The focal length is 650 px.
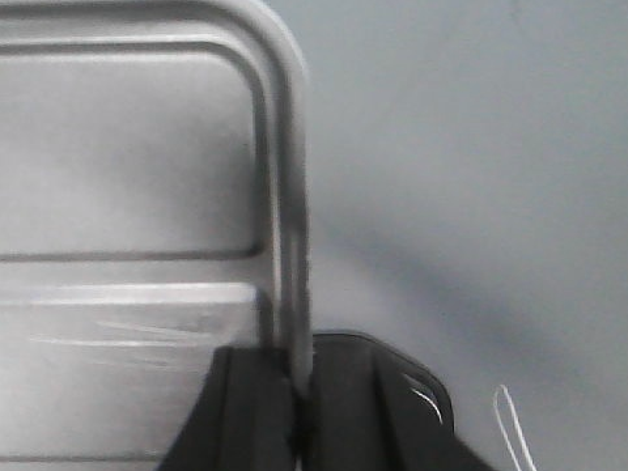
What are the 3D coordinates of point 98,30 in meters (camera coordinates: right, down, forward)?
(-0.035, -0.033, 0.104)

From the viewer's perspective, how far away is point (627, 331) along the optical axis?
2.988 feet

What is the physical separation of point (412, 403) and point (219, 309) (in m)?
0.04

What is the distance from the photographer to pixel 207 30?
0.341 ft

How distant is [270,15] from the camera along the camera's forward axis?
10.2 centimetres

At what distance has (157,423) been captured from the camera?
12.9 centimetres

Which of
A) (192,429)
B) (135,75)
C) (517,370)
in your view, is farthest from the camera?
(517,370)

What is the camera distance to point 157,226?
11.4 cm

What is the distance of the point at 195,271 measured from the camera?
0.385 ft

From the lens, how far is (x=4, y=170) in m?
0.11

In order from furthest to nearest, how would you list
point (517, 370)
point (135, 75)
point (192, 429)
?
point (517, 370) → point (135, 75) → point (192, 429)

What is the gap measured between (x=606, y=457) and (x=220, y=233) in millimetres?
952

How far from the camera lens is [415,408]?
0.294 feet

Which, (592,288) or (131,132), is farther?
(592,288)

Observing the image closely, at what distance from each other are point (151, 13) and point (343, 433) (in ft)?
0.23

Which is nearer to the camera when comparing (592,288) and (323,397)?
(323,397)

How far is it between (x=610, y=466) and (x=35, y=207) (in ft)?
3.21

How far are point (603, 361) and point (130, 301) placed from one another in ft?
2.99

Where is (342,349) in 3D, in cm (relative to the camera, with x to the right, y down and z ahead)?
(0.4, 1.8, 10.4)

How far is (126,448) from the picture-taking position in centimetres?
13.2

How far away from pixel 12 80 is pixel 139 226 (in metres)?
0.03

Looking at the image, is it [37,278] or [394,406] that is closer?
[394,406]

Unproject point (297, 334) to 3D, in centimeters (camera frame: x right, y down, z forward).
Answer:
(-0.3, 1.7, 11.2)
